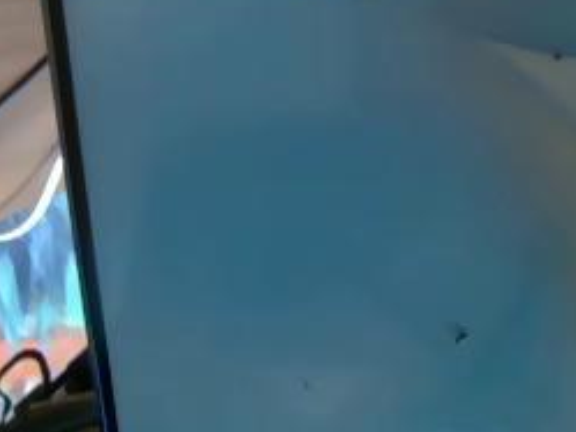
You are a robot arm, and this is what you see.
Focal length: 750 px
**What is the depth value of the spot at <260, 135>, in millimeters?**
77

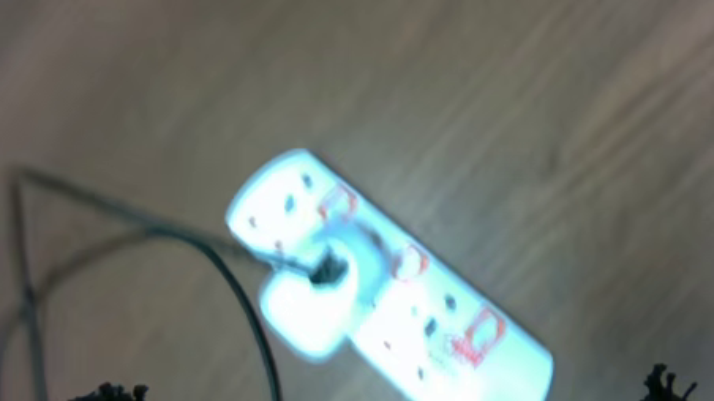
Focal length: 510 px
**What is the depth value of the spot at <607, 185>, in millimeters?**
284

